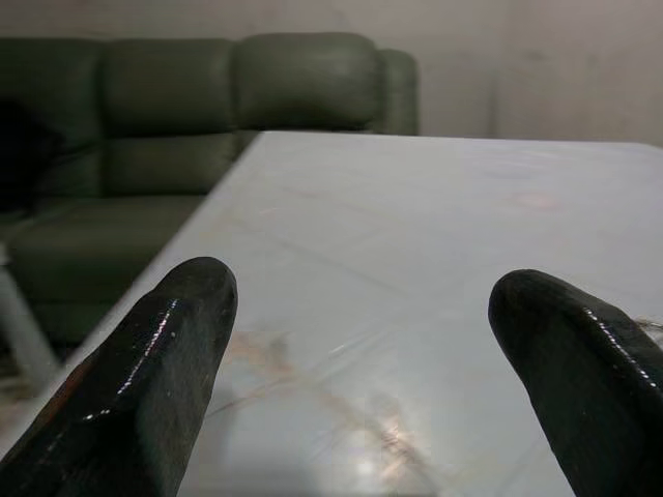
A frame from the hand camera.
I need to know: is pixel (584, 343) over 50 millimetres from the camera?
Yes
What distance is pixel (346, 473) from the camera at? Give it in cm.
18.0 centimetres
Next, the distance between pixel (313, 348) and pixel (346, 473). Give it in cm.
8.4 centimetres
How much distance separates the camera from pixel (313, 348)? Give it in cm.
25.2 centimetres
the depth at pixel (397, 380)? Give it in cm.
23.0 centimetres
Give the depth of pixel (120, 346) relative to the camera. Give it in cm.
6.3 centimetres
